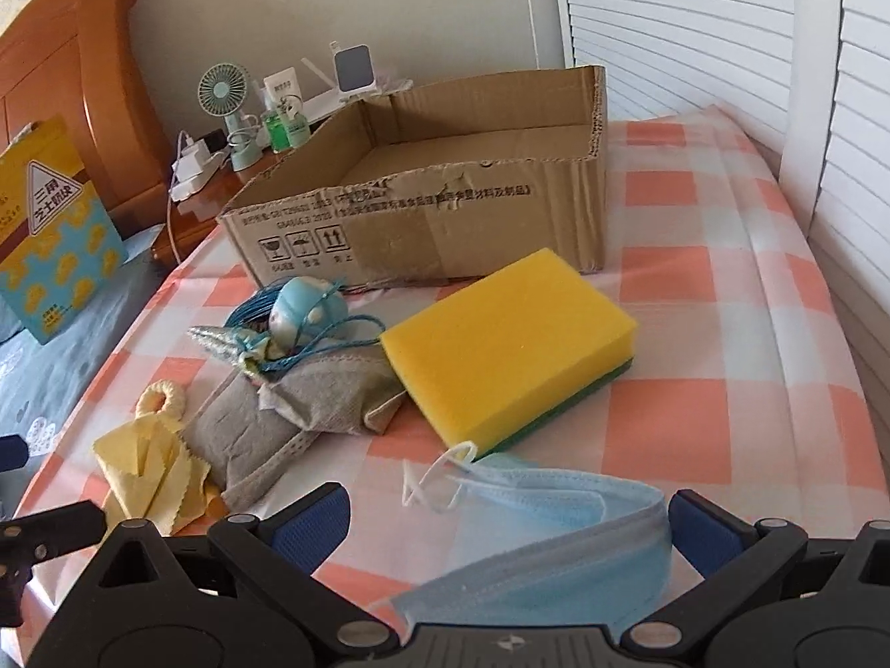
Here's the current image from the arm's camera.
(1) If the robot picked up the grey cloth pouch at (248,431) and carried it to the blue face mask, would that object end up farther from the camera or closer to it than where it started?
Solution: Closer.
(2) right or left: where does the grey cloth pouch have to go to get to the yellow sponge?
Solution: Right.
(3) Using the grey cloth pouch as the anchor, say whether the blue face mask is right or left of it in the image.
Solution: Right.
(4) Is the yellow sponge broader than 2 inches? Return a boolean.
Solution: True
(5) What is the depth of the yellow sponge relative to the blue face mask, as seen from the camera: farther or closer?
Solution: Farther.
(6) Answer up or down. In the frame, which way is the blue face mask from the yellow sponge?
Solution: Down.
